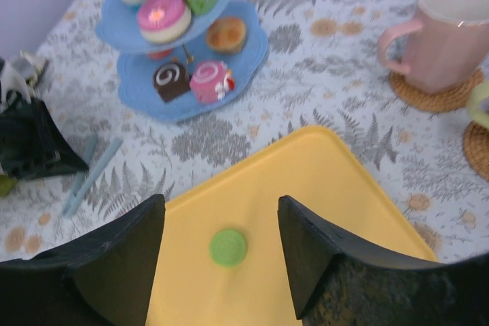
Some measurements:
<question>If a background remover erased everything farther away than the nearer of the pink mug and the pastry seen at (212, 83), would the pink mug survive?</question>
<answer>yes</answer>
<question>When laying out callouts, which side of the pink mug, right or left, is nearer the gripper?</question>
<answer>left</answer>
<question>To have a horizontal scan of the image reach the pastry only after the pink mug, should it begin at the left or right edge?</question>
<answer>right</answer>
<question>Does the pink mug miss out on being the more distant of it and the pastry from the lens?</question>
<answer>yes</answer>
